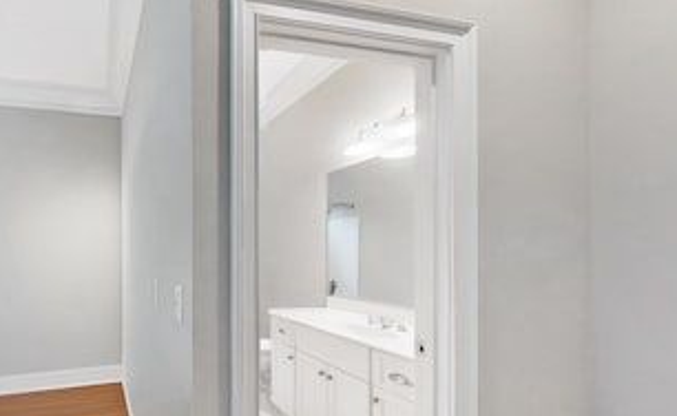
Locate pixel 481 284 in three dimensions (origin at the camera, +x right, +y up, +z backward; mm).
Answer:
(429, -282, -1692)

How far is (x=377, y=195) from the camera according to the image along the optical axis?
324 centimetres

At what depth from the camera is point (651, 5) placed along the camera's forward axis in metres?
1.96

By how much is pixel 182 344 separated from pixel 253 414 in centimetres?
30

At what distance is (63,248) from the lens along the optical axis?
11.0 ft

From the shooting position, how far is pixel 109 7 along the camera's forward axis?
97.3 inches

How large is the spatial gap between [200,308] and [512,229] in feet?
3.89

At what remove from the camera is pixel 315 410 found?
2595 millimetres

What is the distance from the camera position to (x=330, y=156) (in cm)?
364

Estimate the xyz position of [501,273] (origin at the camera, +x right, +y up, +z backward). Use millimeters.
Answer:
(503, -250, -1751)

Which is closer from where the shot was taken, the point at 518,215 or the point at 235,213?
the point at 235,213

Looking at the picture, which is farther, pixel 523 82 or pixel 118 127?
pixel 118 127

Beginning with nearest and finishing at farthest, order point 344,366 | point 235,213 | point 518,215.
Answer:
point 235,213, point 518,215, point 344,366

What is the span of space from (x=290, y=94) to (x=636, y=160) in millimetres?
2679

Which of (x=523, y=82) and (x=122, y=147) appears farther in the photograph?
(x=122, y=147)

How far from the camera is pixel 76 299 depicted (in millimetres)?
3384

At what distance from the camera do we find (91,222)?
3.55m

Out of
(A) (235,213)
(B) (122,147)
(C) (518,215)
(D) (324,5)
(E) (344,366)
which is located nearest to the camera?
(A) (235,213)

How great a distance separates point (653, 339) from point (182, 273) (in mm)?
1642

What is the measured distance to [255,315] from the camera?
116 cm

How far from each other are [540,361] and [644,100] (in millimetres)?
980

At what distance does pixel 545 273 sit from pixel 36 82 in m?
3.86

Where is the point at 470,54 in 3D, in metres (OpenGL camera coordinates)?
(0.37, 0.50, -1.72)
